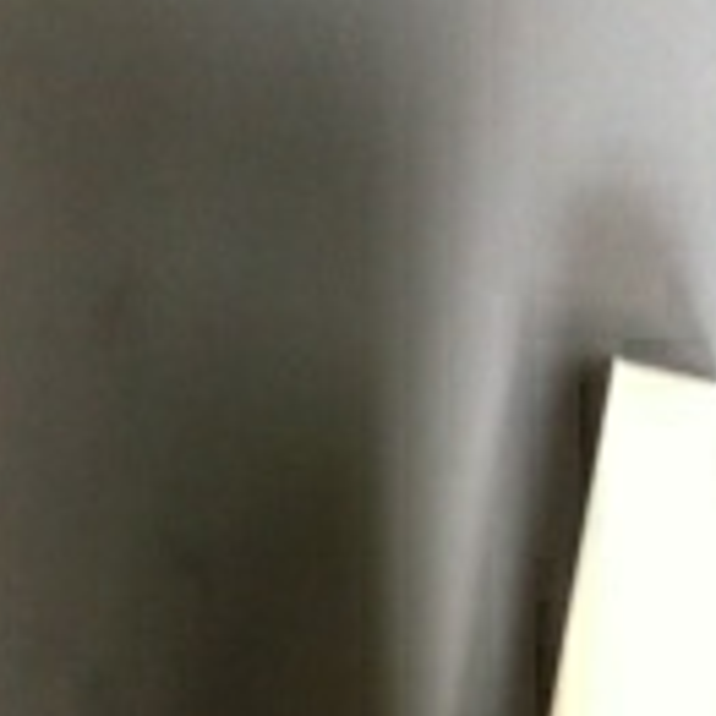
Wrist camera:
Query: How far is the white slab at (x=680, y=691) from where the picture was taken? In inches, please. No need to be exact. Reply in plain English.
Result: The white slab at (x=680, y=691) is at a depth of 5 inches.
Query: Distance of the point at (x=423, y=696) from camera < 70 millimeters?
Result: No.
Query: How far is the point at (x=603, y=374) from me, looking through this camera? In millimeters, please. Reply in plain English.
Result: The z-distance from the camera to the point at (x=603, y=374) is 158 millimeters.
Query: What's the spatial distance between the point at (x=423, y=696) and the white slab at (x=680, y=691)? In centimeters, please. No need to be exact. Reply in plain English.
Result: The point at (x=423, y=696) and the white slab at (x=680, y=691) are 5 centimeters apart.
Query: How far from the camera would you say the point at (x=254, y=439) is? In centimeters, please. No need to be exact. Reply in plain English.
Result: Looking through the camera, the point at (x=254, y=439) is about 15 centimeters away.
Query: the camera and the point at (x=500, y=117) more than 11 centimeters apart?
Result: Yes.
